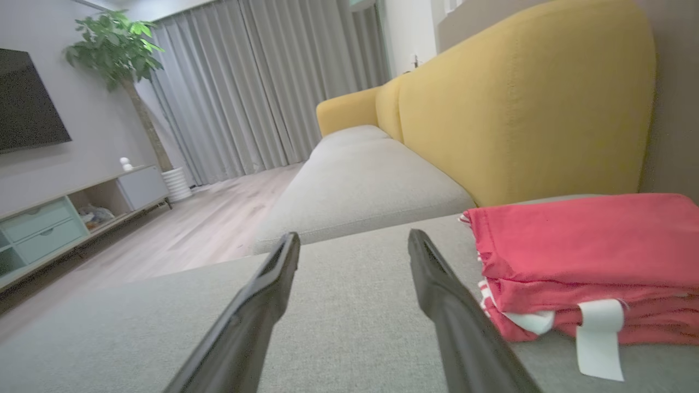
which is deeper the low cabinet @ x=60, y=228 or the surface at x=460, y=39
low cabinet @ x=60, y=228
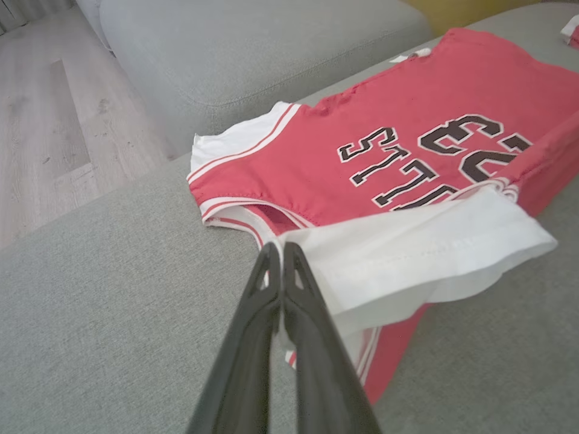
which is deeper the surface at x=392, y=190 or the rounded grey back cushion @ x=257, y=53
rounded grey back cushion @ x=257, y=53
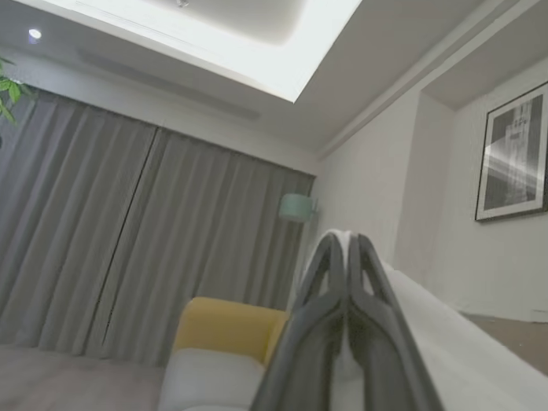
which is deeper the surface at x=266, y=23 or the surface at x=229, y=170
surface at x=229, y=170
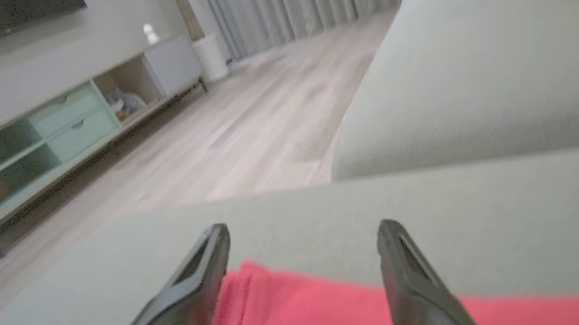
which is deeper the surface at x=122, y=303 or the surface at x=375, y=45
surface at x=375, y=45
